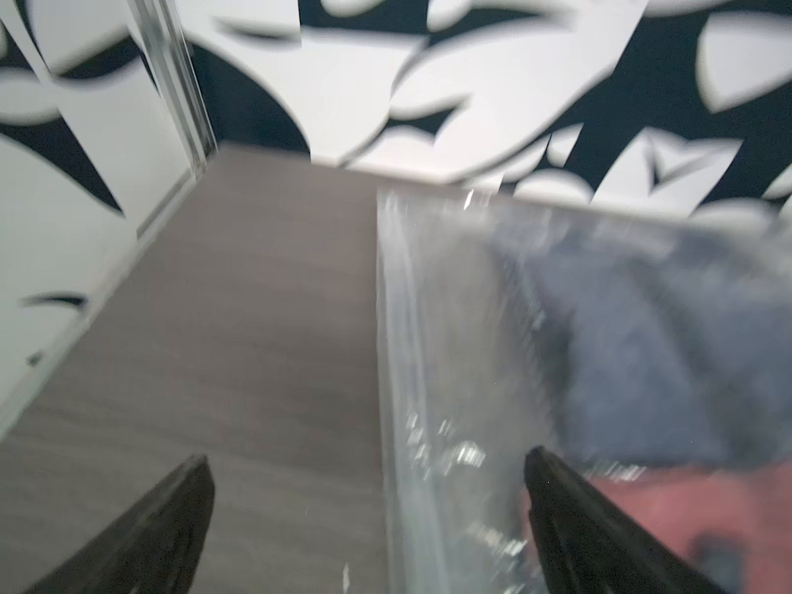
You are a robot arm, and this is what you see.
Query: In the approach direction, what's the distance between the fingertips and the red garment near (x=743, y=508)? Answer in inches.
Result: About 2.4 inches
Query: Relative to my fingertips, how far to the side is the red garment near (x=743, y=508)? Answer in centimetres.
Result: Right: 23.2 centimetres
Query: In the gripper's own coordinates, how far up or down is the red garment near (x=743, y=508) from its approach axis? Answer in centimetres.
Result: Down: 11.2 centimetres
